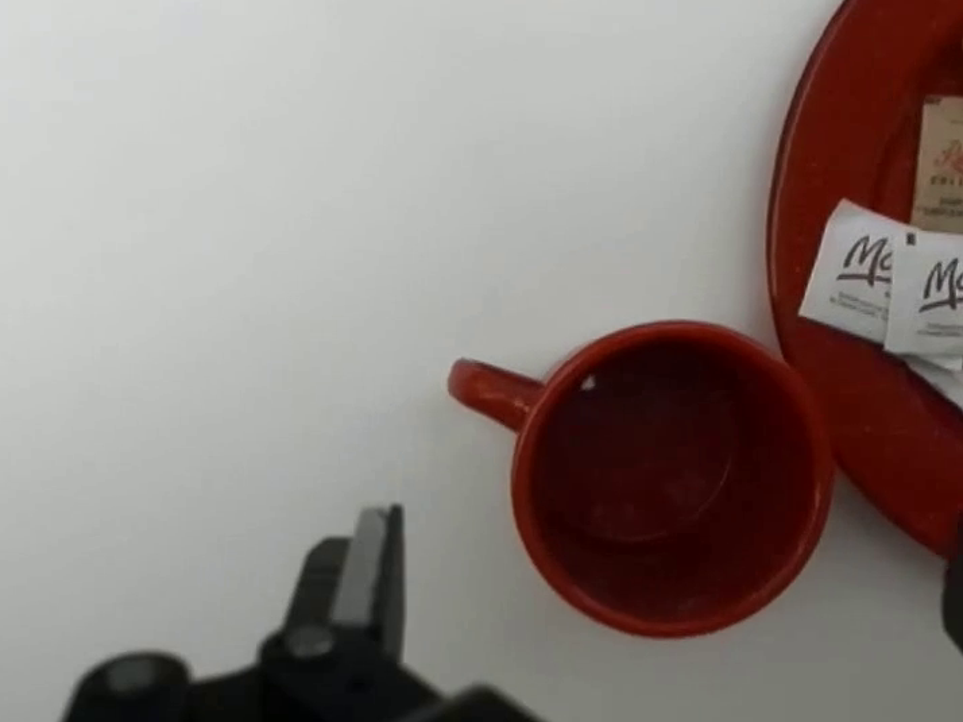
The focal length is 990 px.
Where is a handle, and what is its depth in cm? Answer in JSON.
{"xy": [498, 393], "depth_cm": 30.1}
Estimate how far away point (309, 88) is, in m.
0.348
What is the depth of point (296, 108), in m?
0.349
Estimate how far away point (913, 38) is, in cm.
33.0
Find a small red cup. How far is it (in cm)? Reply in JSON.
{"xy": [672, 458], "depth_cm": 36.0}
